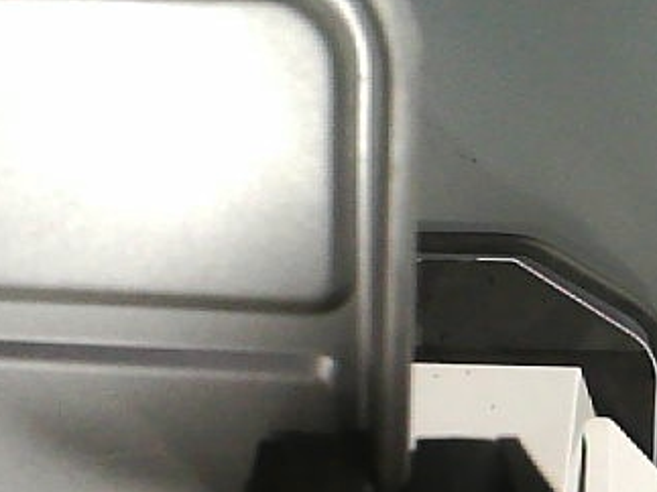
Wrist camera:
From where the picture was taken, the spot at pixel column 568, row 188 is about 93.4 cm away.
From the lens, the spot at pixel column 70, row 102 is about 11.8 cm away.
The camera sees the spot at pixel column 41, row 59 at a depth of 11.7 cm.
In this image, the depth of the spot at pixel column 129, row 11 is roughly 11.2 cm.
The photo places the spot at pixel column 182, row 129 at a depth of 11.6 cm.
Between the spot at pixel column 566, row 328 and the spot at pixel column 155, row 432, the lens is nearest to the spot at pixel column 155, row 432.
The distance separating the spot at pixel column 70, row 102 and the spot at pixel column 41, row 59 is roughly 0.6 cm.
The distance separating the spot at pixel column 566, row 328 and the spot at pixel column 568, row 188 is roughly 24.2 cm.
